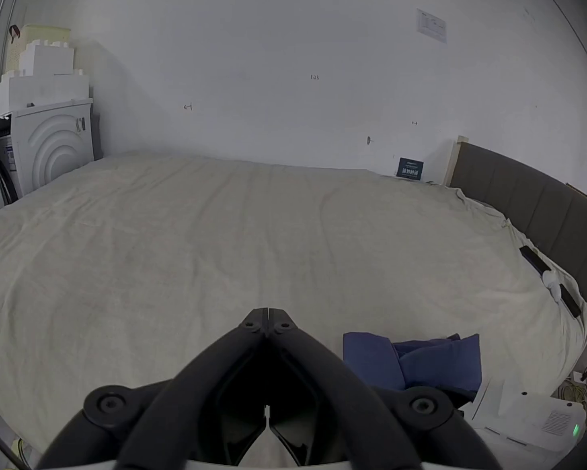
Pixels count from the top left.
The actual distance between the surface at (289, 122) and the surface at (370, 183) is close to 50.2 centimetres.
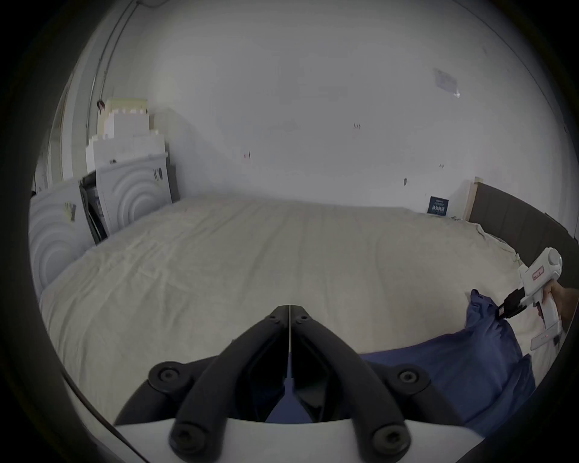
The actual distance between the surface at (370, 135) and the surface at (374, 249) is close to 69.6 centimetres.
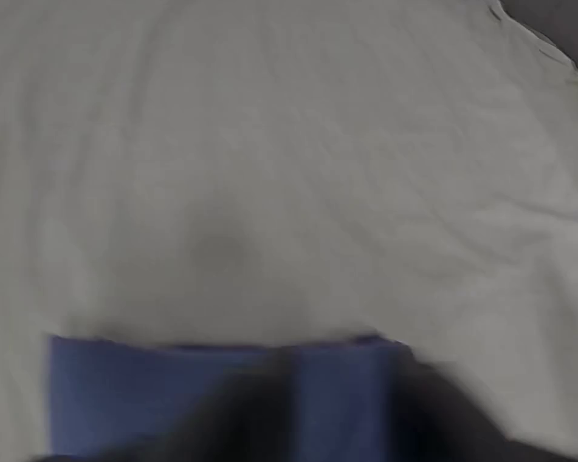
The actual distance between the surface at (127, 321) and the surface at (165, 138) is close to 17.8 centimetres.
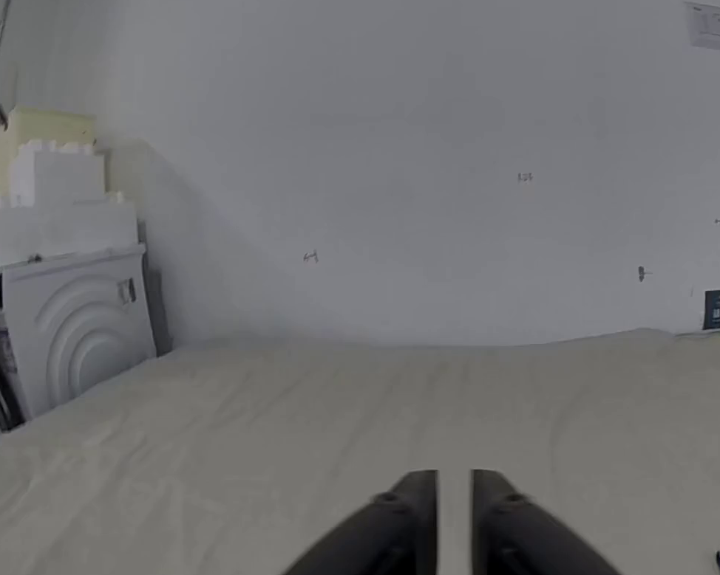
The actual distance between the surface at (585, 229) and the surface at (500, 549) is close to 114.8 centimetres.
